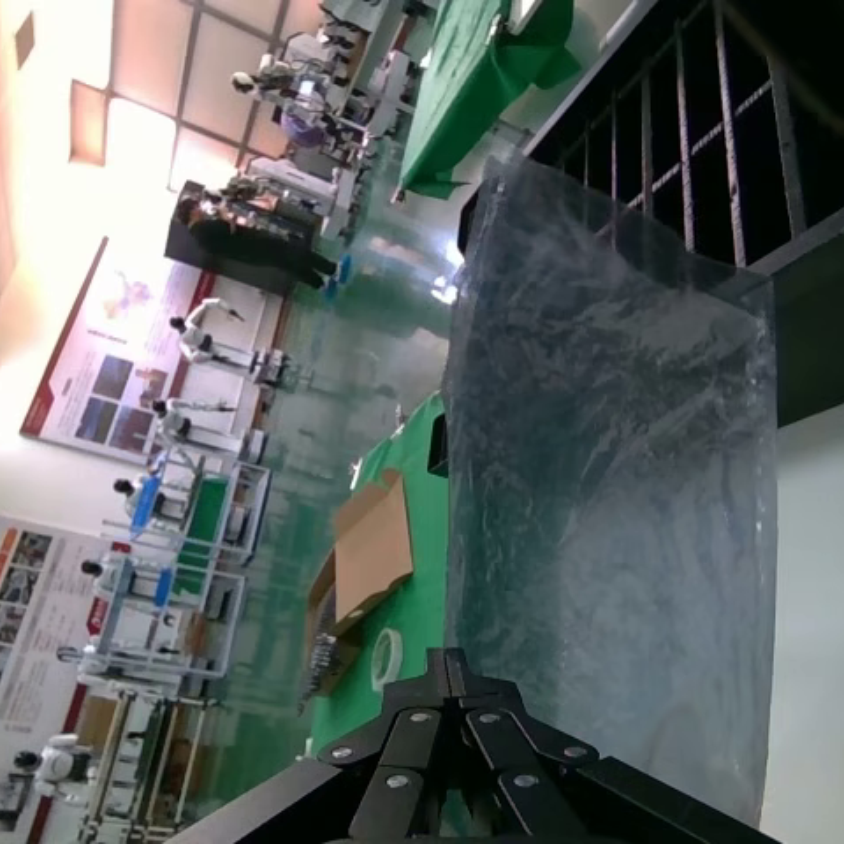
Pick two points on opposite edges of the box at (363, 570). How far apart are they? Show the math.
Actual size ~ 43.1 cm
Opposite edges: (321, 693), (398, 472)
Size in the image = sqrt((398 - 321)**2 + (693 - 472)**2) = 234 px
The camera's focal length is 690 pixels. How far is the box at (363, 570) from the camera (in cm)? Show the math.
Distance from the camera = focal length * actual size / size in the image = 690 * 43.1 / 234 = 127.1 cm
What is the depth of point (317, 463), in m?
5.449
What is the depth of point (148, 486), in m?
6.448
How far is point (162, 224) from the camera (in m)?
8.836
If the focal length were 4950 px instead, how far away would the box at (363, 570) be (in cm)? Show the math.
Distance from the camera = focal length * actual size / size in the image = 4950 * 43.1 / 234 = 911.7 cm
